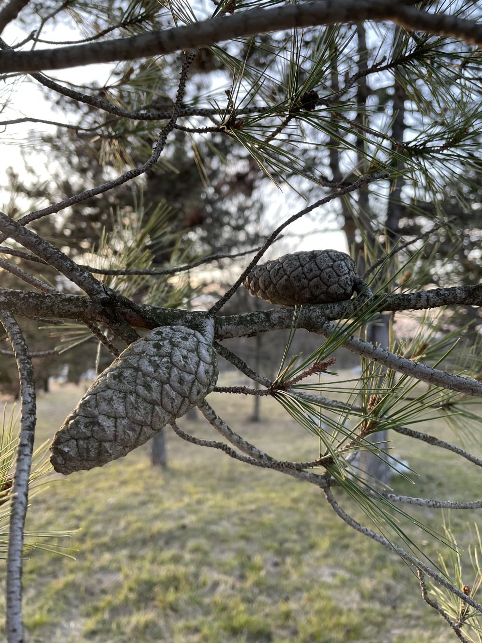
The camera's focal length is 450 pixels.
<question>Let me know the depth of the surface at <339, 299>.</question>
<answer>about 27.7 centimeters</answer>
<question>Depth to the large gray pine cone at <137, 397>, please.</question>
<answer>about 20.5 centimeters</answer>
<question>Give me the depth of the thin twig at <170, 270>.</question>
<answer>about 31.9 centimeters</answer>
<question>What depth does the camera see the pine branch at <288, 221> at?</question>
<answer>about 23.9 centimeters</answer>
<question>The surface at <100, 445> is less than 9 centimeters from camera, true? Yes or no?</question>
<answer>no</answer>
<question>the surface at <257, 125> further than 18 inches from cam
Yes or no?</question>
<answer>no</answer>
